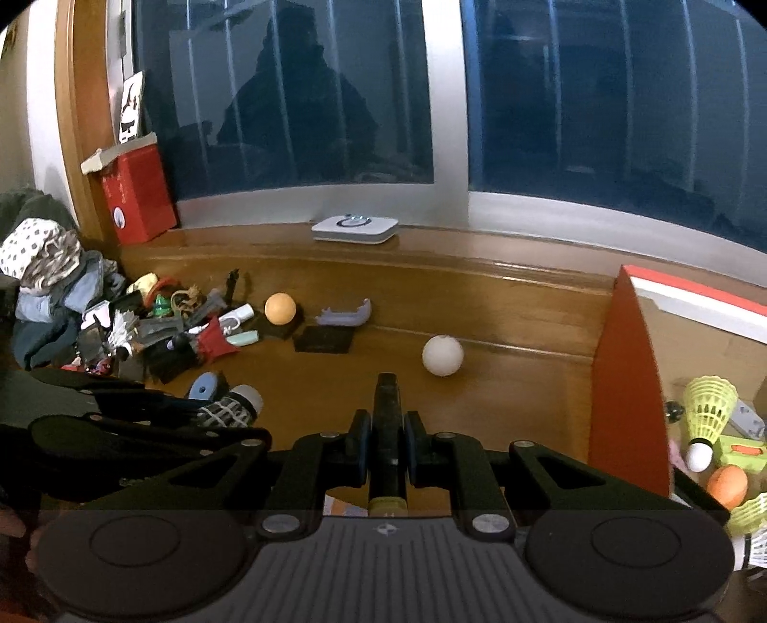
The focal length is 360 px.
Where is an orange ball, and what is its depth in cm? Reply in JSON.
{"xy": [281, 308], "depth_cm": 42.5}
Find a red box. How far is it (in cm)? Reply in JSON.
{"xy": [134, 184], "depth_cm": 51.3}
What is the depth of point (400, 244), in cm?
39.8
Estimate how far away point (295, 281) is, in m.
0.436
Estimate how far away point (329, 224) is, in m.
0.423
